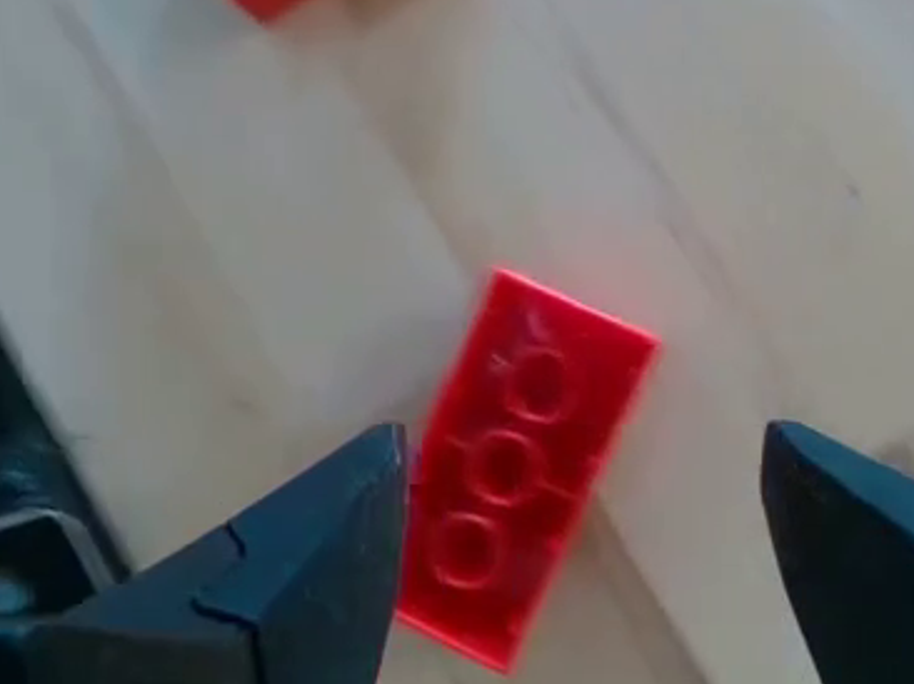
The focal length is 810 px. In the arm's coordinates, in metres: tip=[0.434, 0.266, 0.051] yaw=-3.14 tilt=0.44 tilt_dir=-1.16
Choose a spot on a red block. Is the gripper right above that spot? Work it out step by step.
Red block: pixel (533, 405)
Going straight down, the gripper lands at: (613, 430)
Gap right in the image: about -0.014 m
Gap up in the image: about 0.004 m
Image right, in the arm's axes = (cos(yaw), sin(yaw)) = (cos(-3.14), sin(-3.14)) = (-1.000, -0.002)
Image up, in the arm's axes = (-sin(yaw), cos(yaw)) = (0.002, -1.000)
Move = gap right * image right + gap up * image up = -0.014 * (-1.000, -0.002) + 0.004 * (0.002, -1.000) = (0.014, -0.004) m
Goal = tip + move = (0.434, 0.266) + (0.014, -0.004) = (0.448, 0.262) m
Distance to move = sqrt(0.014^2 + (-0.004)^2) = 0.015 m
Lined up (within 0.02 m)? 0.015 < 0.02, so yes
